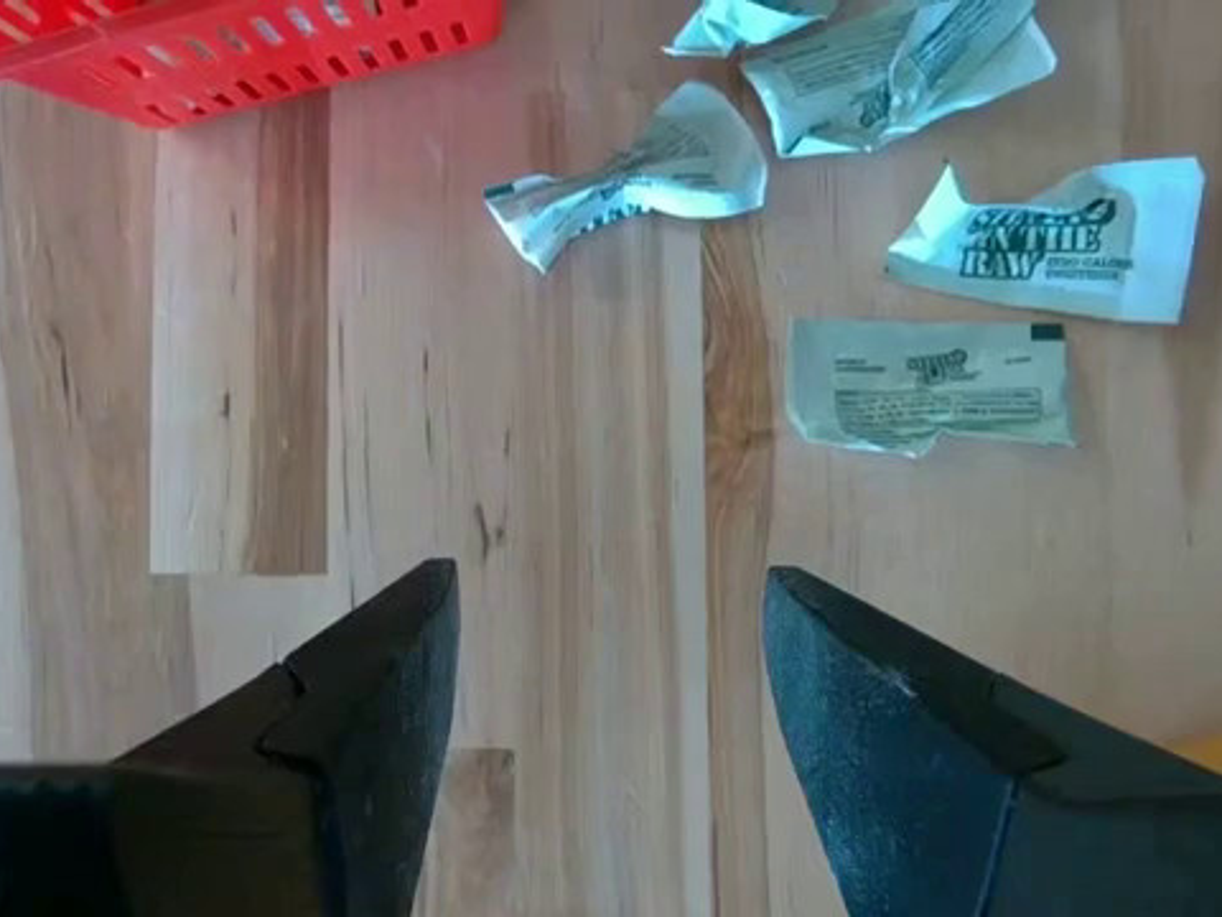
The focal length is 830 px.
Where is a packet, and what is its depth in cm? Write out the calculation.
Pixel: (1083, 253)
Opposite edges: (899, 240), (1195, 240)
Apparent span = 1195 − 899 = 296 px
Physical span ≈ 6.1 cm
Distance = focal length × physical span / apparent span = 830 × 6.1 / 296 = 17.1 cm
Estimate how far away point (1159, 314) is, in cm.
17.8
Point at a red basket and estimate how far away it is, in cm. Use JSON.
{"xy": [166, 62], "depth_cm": 16.1}
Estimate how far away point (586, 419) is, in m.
0.189
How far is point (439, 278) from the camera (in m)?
0.193
